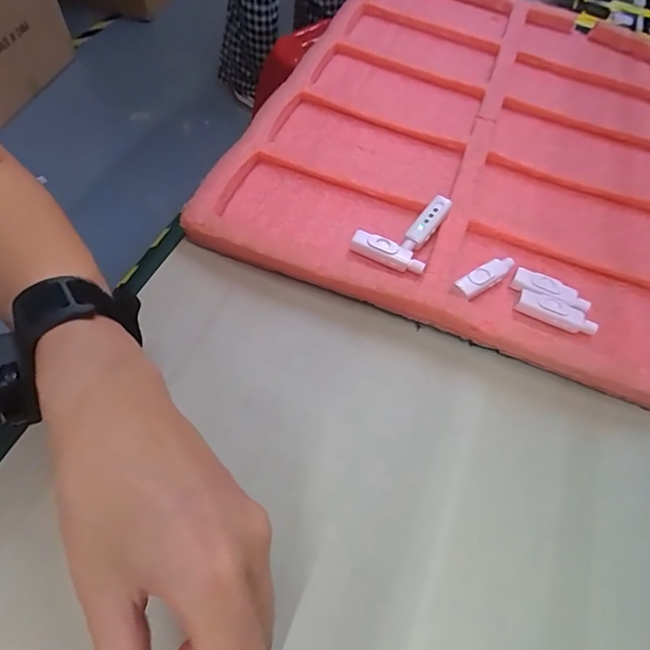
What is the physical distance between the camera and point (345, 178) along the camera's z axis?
1.225ft

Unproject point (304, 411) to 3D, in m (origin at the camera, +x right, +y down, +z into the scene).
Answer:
(-0.014, 0.056, 0.289)

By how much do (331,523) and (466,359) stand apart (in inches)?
5.69

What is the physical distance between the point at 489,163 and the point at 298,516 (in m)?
0.34

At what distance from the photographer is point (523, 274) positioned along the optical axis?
33.0 centimetres

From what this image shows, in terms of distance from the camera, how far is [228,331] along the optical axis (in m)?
0.32

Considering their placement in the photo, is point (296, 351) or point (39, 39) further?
point (39, 39)

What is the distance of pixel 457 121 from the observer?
44.9 cm

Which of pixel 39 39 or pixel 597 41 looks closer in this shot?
pixel 597 41

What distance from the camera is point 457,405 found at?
296mm

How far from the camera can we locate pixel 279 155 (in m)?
0.38

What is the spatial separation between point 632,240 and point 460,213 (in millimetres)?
154

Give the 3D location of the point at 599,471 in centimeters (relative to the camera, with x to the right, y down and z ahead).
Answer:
(17.1, 9.2, 27.7)

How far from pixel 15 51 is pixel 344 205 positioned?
69.24 inches

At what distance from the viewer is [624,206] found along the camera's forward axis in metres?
0.40

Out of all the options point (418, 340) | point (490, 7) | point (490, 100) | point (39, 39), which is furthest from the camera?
point (39, 39)

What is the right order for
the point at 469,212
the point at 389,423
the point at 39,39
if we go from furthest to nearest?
1. the point at 39,39
2. the point at 469,212
3. the point at 389,423

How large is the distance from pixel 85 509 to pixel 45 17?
1.83 metres

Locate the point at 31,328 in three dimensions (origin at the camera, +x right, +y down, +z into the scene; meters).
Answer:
(-0.133, 0.001, 0.201)

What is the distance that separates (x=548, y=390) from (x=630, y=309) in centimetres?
10.0

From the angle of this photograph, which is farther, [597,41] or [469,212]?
[597,41]

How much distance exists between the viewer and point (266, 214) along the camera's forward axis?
34.7cm

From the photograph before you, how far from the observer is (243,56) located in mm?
1464
